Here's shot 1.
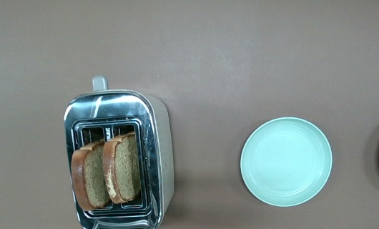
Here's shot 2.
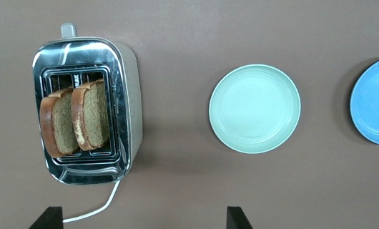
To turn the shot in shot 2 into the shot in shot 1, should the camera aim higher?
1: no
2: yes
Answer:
2
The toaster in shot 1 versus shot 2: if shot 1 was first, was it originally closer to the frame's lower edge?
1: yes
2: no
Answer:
1
